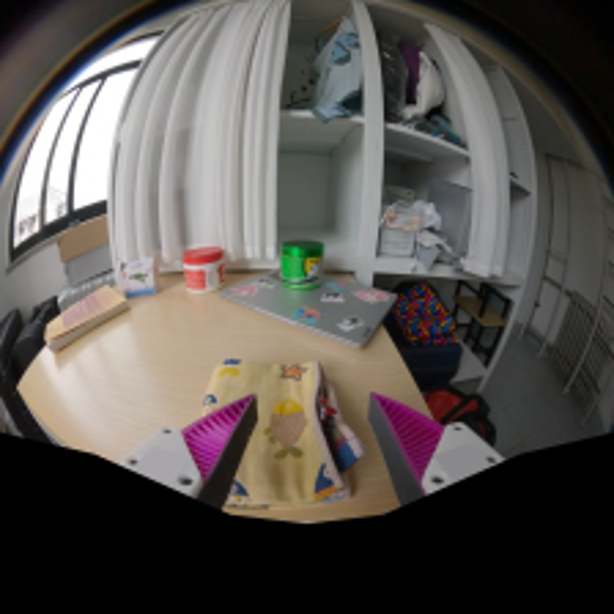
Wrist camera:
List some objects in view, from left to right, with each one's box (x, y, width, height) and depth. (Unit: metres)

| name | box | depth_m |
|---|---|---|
| red and white jar | [184, 247, 41, 46] | 0.477 |
| yellow folded cloth | [206, 359, 159, 148] | 0.175 |
| gray laptop | [219, 271, 176, 77] | 0.401 |
| green jar | [280, 241, 43, 47] | 0.469 |
| colorful patterned bag | [392, 282, 66, 63] | 0.823 |
| red and black bag | [425, 386, 71, 61] | 0.873 |

